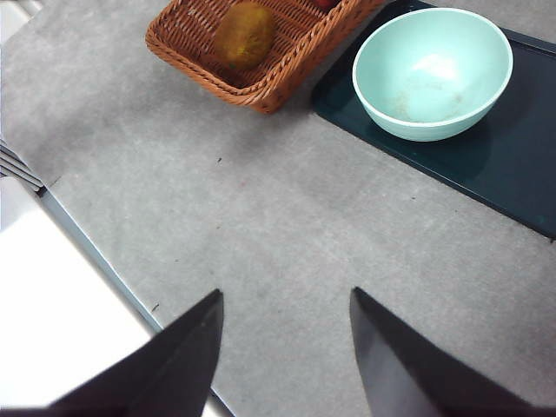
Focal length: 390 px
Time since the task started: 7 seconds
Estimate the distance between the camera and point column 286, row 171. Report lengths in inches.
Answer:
15.0 in
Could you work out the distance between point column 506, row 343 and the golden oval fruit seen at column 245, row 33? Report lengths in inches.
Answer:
14.1 in
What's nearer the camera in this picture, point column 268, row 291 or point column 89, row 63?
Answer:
point column 268, row 291
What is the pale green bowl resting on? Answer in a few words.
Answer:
On the dark tray
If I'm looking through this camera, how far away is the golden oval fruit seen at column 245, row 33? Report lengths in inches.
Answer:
15.8 in
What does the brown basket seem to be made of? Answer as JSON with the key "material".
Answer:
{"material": "woven wicker"}
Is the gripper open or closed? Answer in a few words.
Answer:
It is open
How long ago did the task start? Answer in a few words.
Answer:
7 seconds ago
